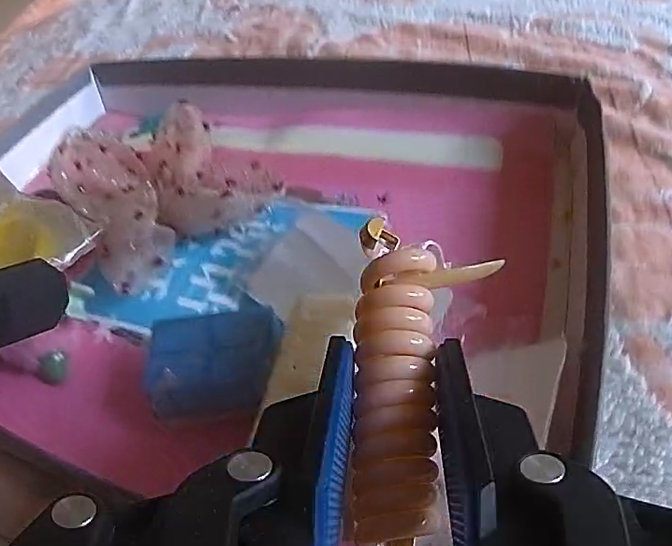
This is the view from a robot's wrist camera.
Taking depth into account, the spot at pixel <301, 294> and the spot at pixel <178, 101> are twenty centimetres apart.
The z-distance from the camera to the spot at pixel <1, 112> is thirty-nine centimetres.
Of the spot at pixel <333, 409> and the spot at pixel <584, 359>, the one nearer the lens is the spot at pixel <333, 409>.
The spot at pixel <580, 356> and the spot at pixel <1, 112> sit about forty-four centimetres from each other.
